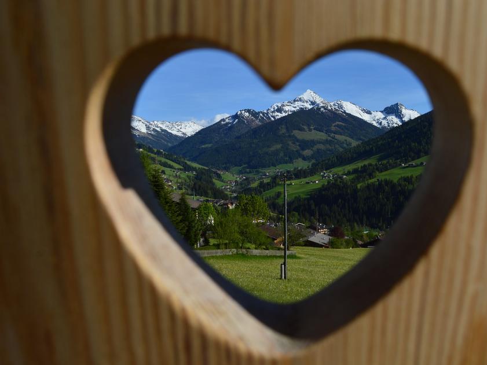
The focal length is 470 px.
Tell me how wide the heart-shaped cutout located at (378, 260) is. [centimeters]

The real width of the heart-shaped cutout located at (378, 260) is roughly 10.0 centimeters.

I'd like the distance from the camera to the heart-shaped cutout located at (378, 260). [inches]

The estimated depth of the heart-shaped cutout located at (378, 260) from the camera is 5.5 inches.

